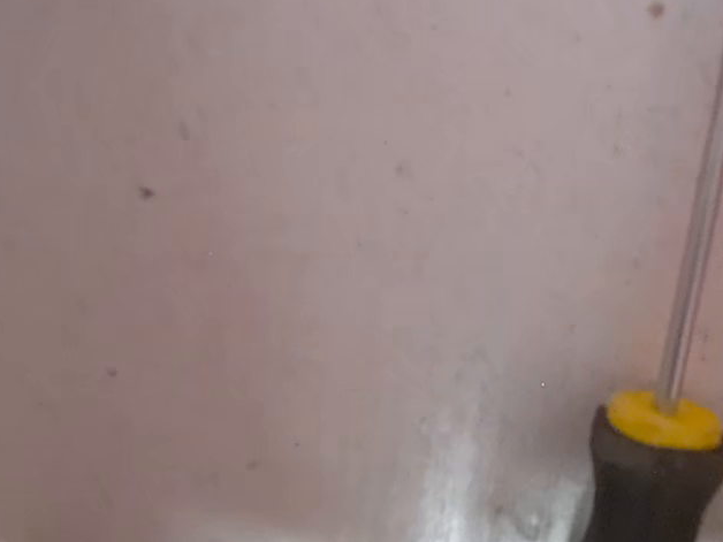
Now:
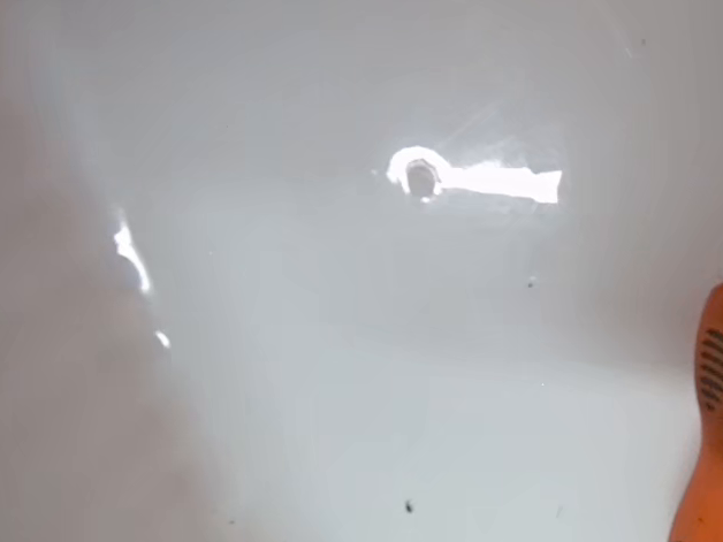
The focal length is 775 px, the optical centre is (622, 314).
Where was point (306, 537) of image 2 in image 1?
out of view
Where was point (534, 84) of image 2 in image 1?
out of view
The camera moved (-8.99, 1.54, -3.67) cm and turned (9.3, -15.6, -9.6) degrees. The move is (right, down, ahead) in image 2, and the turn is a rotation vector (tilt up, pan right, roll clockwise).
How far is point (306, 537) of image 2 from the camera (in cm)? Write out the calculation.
Match in image 1: out of view, so can't triangulate
Depth by eye ≈ 17.5 cm
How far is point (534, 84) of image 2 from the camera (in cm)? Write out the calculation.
Match in image 1: out of view, so can't triangulate
Depth by eye ≈ 14.0 cm
